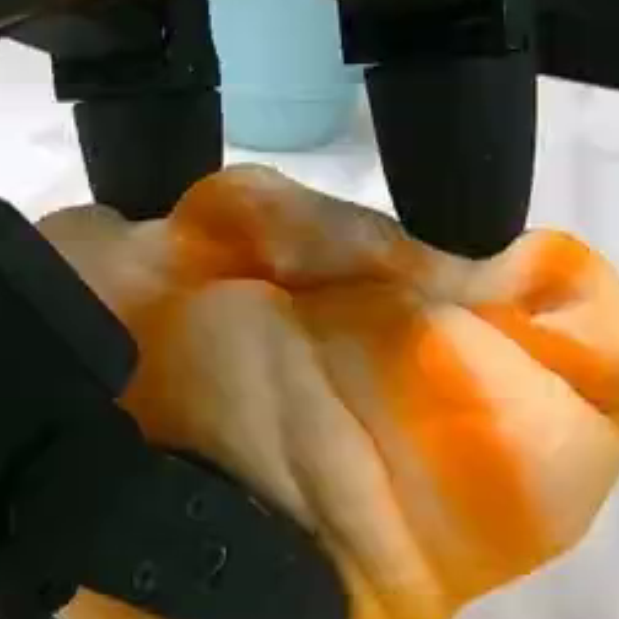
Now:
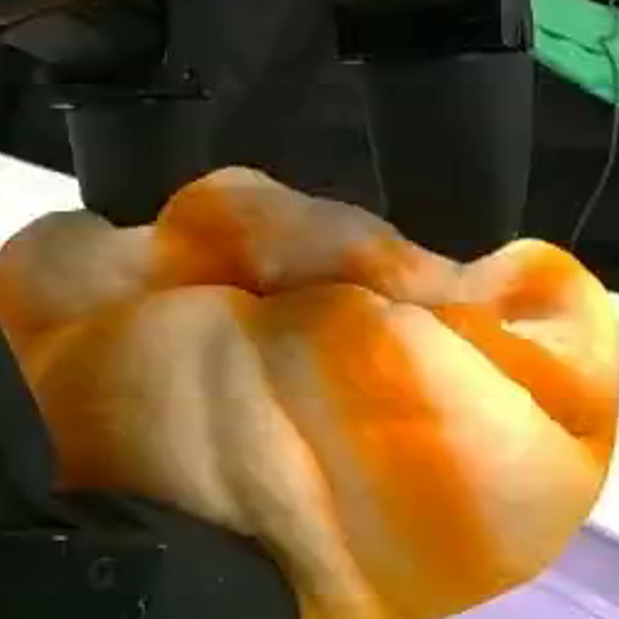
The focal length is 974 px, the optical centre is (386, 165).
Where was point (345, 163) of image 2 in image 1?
out of view
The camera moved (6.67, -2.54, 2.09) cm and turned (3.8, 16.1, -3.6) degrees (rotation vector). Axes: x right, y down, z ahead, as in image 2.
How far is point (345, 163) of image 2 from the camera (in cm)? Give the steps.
Same point in image 1: out of view, so can't triangulate
Estimated depth ≈ 74.1 cm
